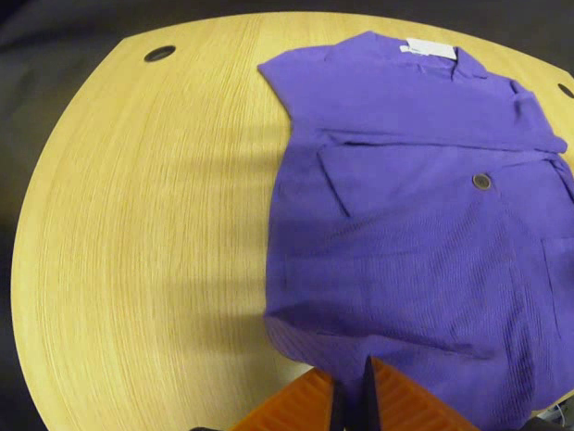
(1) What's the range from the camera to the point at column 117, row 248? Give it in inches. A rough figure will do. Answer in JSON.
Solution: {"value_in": 11}
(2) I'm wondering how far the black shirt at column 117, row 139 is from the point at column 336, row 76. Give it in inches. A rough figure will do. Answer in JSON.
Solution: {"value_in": null}
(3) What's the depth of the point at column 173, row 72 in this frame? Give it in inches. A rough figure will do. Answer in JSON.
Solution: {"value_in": 16}
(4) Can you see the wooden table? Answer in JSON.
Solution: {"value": true}
